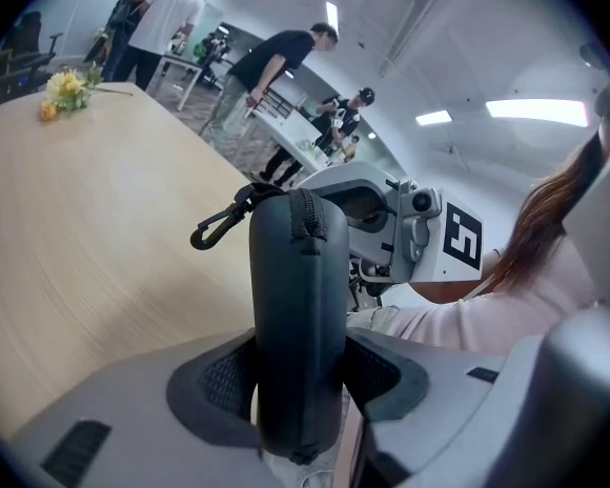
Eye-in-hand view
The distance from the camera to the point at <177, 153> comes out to 11.1 inches.
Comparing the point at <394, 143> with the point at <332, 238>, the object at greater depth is the point at <394, 143>.
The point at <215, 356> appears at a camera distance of 2.3 inches.
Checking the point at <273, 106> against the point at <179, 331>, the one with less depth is the point at <179, 331>.
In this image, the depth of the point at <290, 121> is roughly 49.1 inches.
